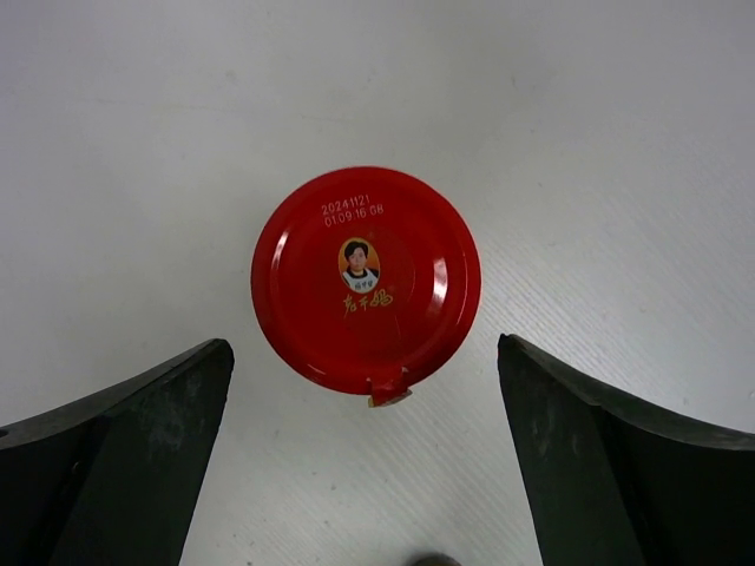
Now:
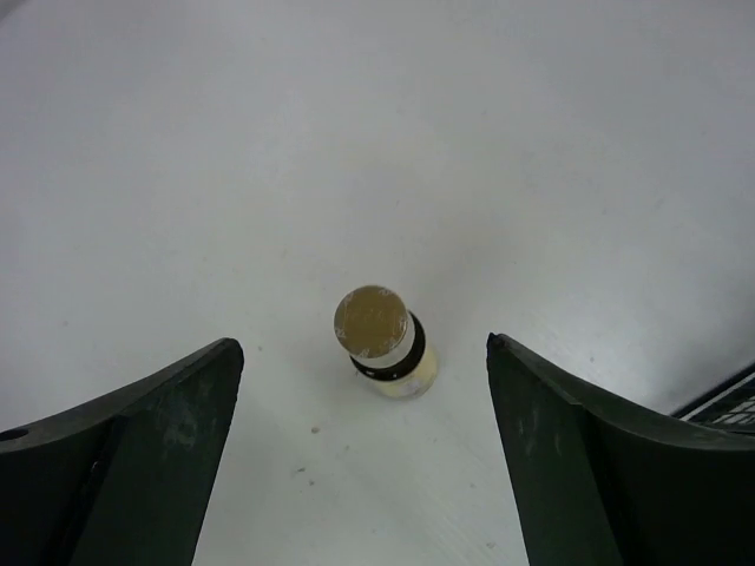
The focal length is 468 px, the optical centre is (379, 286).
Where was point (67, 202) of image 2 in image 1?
out of view
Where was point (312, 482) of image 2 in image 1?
out of view
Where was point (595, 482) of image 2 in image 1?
on the gripper
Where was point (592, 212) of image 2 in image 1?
[672, 398]
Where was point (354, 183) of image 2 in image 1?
hidden
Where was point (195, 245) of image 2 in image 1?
hidden
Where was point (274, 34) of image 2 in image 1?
[250, 61]
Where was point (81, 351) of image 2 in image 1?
out of view
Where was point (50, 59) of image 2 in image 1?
out of view
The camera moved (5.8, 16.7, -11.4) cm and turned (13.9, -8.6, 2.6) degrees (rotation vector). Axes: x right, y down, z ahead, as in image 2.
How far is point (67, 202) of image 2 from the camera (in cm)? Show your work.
Same point in image 1: out of view, so can't triangulate
Estimated depth: about 39.3 cm
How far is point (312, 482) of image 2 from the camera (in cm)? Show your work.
Same point in image 1: out of view, so can't triangulate
Estimated depth: about 30.3 cm
